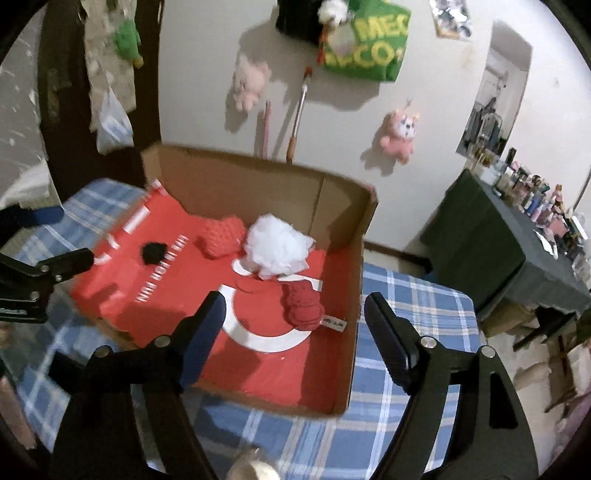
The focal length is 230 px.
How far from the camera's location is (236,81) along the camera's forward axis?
3.000 ft

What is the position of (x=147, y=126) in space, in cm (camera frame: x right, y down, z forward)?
(-91.8, -68.8, 110.0)

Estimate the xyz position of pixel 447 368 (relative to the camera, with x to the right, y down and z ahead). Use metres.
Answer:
(0.052, 0.045, 0.054)

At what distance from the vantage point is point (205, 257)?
13.13 inches

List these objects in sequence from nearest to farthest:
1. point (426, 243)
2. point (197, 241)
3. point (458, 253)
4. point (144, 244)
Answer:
point (144, 244), point (197, 241), point (458, 253), point (426, 243)

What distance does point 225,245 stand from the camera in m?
0.317

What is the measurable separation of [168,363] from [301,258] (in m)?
0.247

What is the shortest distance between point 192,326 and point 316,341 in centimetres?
22.0

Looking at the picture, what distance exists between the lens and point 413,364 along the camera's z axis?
6.2 cm

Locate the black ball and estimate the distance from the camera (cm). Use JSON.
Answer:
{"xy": [153, 252], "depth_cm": 28.9}

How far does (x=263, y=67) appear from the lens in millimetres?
861

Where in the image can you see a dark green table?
(498,250)

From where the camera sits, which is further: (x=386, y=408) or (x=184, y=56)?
(x=184, y=56)

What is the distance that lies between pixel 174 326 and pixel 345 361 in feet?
0.685

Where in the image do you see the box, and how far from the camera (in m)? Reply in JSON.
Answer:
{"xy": [240, 184], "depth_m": 0.334}

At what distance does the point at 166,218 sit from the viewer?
1.177 feet

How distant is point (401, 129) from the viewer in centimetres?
85.2

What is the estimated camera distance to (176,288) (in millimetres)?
286

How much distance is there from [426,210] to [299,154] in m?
0.803

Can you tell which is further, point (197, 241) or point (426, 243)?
point (426, 243)
